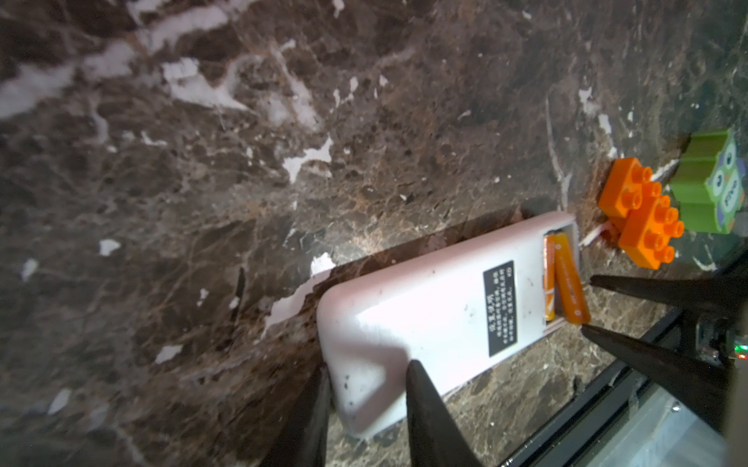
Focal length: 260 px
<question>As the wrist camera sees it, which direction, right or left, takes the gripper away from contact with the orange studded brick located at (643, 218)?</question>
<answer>left</answer>
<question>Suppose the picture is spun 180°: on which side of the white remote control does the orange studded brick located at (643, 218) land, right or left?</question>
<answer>left</answer>
